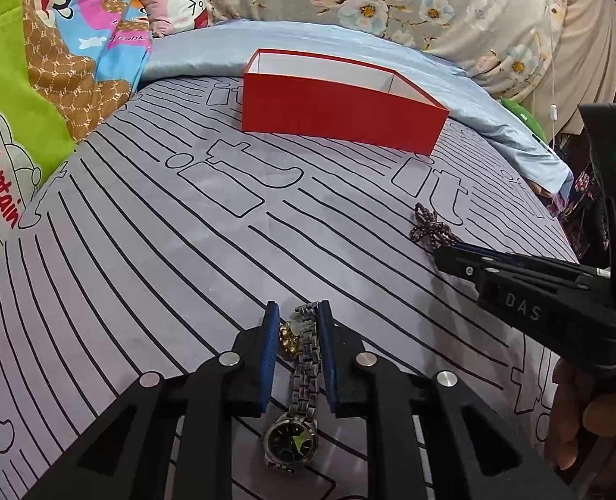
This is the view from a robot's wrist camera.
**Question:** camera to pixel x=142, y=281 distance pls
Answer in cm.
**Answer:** 13.3 centimeters

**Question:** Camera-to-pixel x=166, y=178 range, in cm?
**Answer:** 18.7 centimeters

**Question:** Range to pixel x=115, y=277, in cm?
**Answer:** 12.9 centimeters

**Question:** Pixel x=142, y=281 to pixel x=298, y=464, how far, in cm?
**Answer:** 12.7 centimeters

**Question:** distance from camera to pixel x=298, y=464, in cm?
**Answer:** 8.4 centimeters

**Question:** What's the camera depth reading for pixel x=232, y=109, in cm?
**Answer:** 28.5 centimeters

